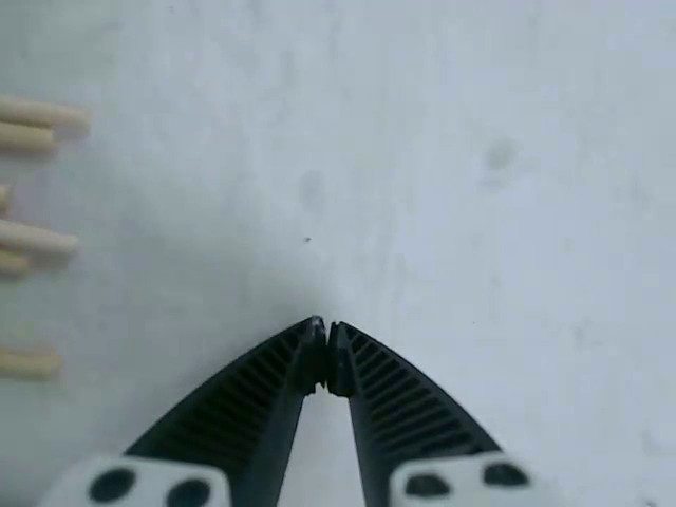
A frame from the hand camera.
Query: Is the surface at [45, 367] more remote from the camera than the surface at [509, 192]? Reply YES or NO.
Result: NO
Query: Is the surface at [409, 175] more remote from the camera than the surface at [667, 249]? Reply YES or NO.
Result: NO
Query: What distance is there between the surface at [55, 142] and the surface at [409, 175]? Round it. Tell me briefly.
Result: The distance from the surface at [55, 142] to the surface at [409, 175] is 11 cm.
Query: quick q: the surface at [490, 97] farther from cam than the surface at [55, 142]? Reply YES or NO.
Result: YES
